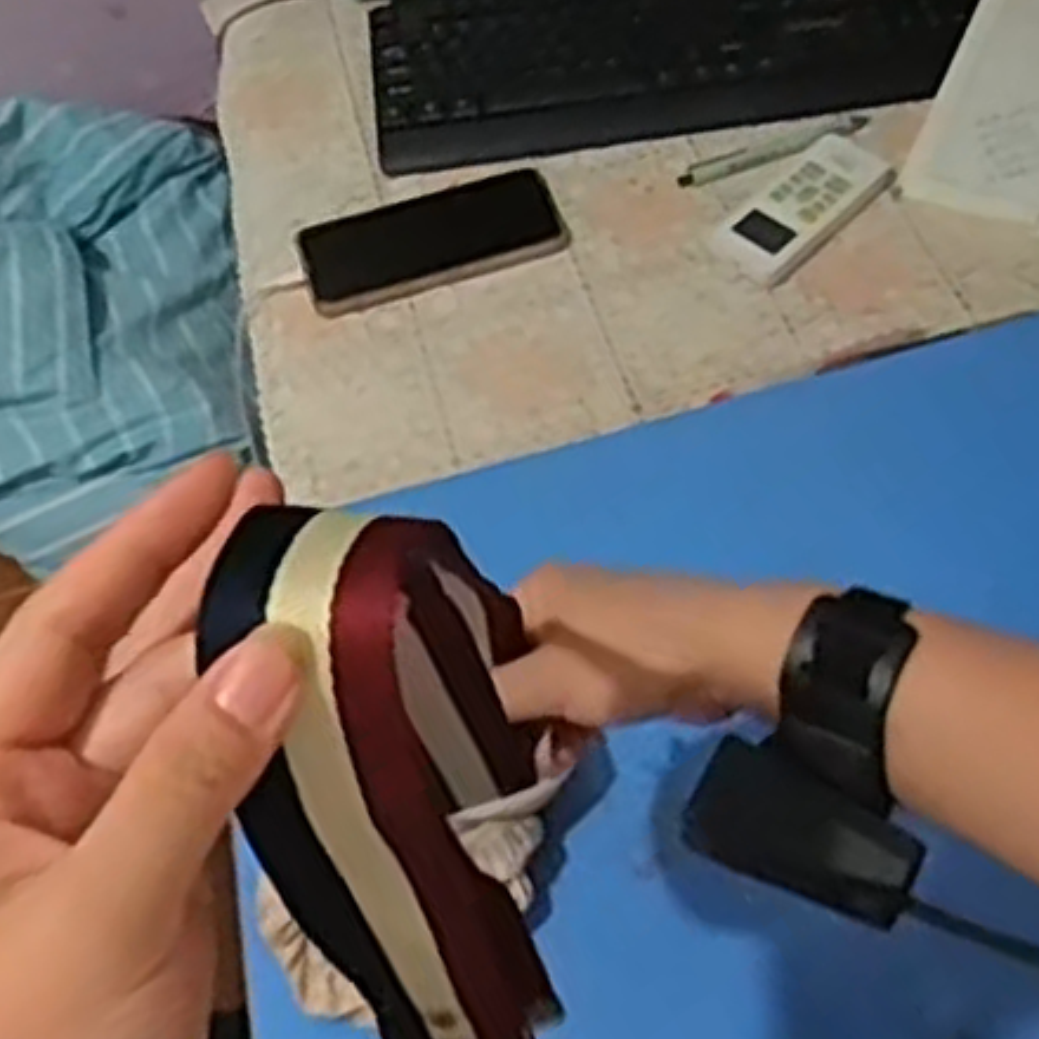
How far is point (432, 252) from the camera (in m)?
0.913
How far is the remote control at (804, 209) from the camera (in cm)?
93.5
